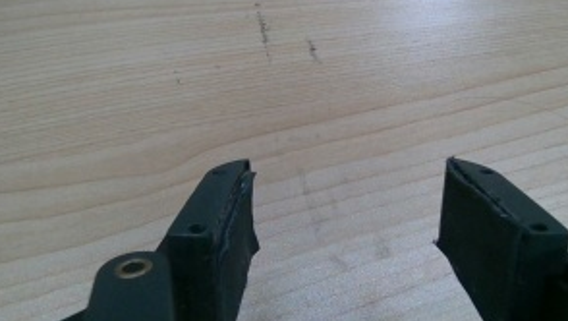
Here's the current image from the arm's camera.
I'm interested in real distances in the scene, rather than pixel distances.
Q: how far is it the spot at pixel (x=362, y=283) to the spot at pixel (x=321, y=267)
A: 15 mm
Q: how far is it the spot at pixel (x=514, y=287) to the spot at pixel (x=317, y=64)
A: 144 mm
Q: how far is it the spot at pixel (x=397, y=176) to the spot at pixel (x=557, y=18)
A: 136 mm
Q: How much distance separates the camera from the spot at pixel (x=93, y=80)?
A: 194 mm
